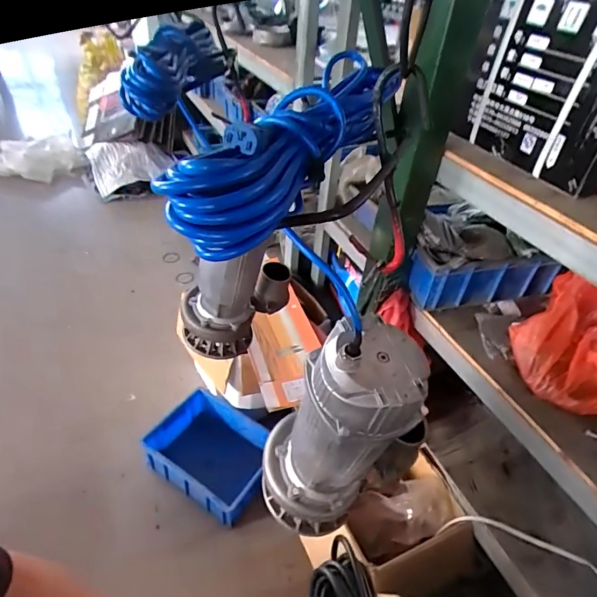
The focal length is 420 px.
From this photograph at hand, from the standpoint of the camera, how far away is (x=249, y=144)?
27.8 cm

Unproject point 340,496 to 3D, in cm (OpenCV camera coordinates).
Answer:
(6.3, 29.5, 61.8)

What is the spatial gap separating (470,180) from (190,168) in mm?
696

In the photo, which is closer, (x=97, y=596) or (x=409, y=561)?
(x=97, y=596)

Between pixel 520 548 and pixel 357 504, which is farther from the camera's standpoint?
pixel 357 504

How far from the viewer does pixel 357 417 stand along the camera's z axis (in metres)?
0.431

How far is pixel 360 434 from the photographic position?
0.447 meters

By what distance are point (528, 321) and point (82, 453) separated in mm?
1606

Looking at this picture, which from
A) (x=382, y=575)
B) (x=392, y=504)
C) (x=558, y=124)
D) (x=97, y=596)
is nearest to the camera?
(x=97, y=596)

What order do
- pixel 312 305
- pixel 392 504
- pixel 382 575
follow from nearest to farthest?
pixel 382 575 → pixel 392 504 → pixel 312 305

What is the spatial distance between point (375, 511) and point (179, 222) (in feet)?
3.934

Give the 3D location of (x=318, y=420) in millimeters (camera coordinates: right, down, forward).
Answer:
(24, 145, 492)

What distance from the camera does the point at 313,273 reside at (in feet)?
5.426

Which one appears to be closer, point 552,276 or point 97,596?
point 97,596

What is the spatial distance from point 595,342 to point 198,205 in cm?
94.3

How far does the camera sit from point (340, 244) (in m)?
1.514

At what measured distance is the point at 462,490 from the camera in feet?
3.695

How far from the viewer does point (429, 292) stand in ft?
3.351

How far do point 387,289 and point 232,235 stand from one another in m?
0.885

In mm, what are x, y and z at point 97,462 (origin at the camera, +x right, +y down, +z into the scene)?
(-752, 612, 1551)

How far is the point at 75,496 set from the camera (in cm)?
147.7

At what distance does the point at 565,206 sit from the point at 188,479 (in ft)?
4.237

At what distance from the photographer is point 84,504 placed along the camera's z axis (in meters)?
1.449
